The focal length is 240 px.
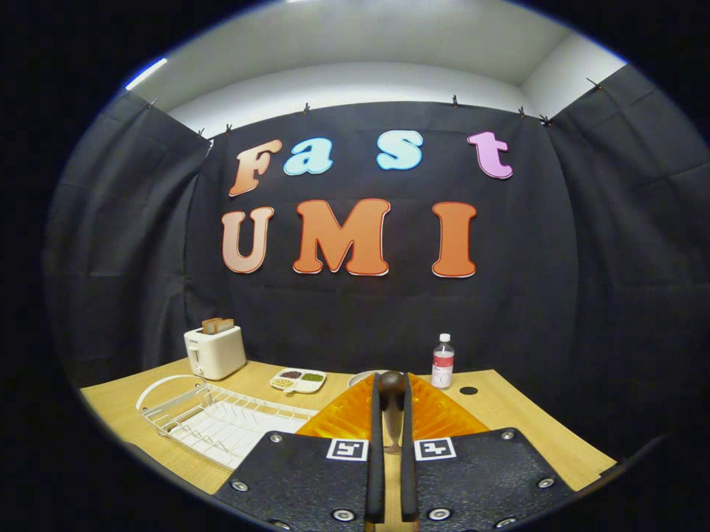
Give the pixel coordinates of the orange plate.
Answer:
(346, 421)

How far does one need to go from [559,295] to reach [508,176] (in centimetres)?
57.2

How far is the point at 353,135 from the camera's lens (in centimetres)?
88.7

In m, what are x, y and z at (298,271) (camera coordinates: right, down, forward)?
(-0.204, 0.021, 0.854)

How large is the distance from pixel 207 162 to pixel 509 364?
1777 millimetres

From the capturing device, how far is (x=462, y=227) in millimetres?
761

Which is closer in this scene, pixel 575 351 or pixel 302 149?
pixel 575 351

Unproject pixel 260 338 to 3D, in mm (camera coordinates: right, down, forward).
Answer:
(-378, 318, 861)

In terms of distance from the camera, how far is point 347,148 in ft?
2.893

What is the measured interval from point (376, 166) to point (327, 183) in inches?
7.79

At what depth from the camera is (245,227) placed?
926 millimetres

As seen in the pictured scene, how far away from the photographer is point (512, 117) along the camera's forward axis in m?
0.771

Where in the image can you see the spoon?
(392,403)

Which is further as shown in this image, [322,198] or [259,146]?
[259,146]

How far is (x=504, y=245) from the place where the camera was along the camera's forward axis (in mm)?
727

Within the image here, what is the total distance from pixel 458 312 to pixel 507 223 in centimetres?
41.1

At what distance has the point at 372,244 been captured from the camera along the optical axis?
81.1 cm

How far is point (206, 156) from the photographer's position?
103.6cm

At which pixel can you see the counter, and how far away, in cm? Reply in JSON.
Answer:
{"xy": [531, 421], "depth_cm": 28.7}
